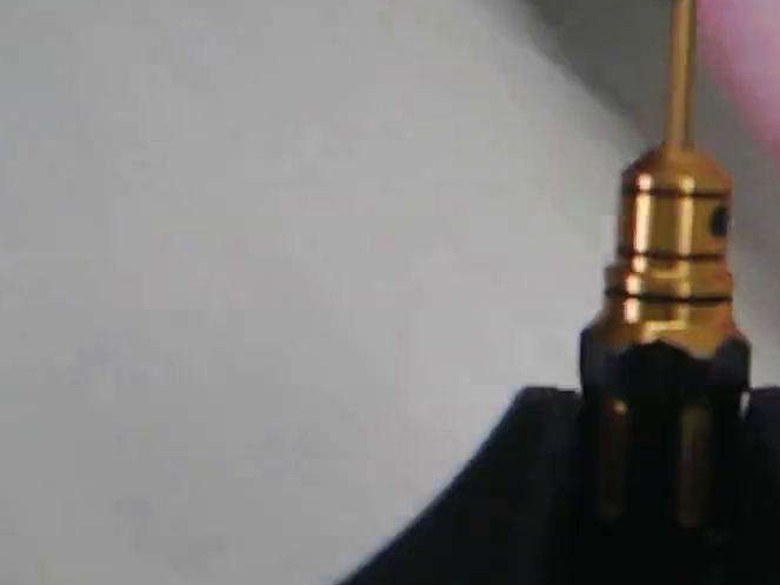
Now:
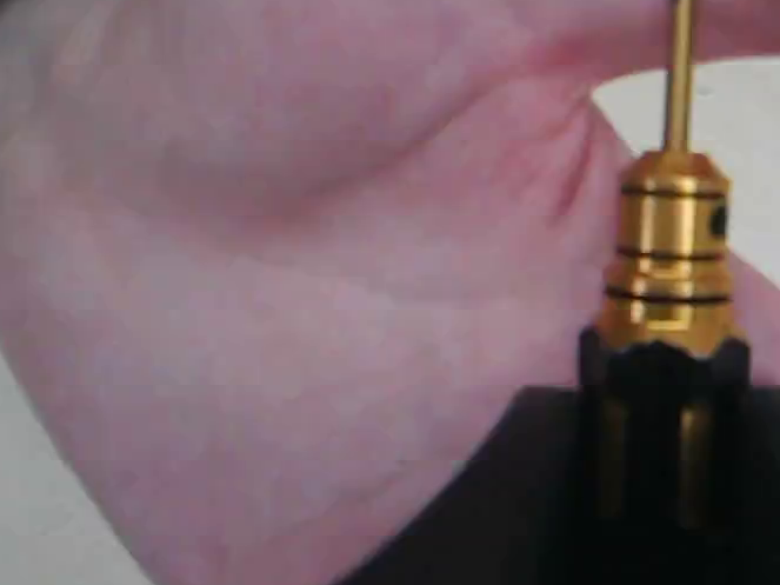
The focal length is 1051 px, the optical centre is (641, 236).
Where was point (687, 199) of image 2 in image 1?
moved
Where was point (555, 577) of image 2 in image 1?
on the gripper
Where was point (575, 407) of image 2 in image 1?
on the gripper
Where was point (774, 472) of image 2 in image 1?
on the gripper
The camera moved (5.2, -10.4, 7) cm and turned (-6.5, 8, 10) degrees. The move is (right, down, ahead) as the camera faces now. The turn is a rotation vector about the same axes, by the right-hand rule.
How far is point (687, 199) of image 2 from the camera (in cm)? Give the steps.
Same point in image 1: it moved, so can't triangulate
Depth: about 10.9 cm
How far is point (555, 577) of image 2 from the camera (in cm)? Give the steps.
Same point in image 1: it moves with the camera, so can't triangulate
Depth: about 9.9 cm
